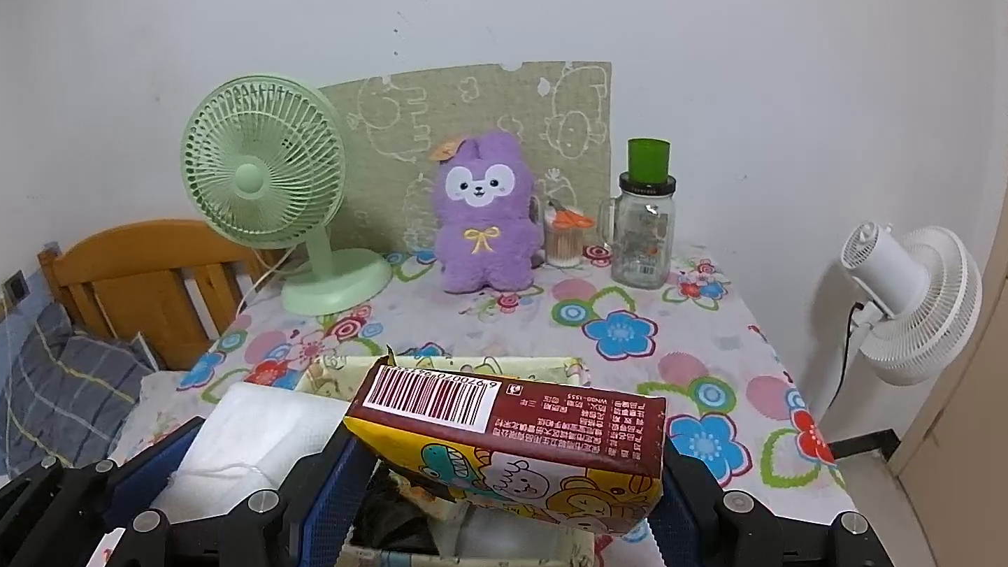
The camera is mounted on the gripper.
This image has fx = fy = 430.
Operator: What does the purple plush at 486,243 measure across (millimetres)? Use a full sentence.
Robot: To fit around the purple plush at 486,243, the fingers should spread 120mm.
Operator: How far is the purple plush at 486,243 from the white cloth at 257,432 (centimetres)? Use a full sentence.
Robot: Measured point to point, the purple plush at 486,243 and the white cloth at 257,432 are 43.7cm apart.
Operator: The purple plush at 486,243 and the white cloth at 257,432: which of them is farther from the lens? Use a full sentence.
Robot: Depth comparison of the purple plush at 486,243 and the white cloth at 257,432: the farther is the purple plush.
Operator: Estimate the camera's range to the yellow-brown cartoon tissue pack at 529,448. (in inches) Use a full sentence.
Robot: The camera is separated from the yellow-brown cartoon tissue pack at 529,448 by 3.3in.
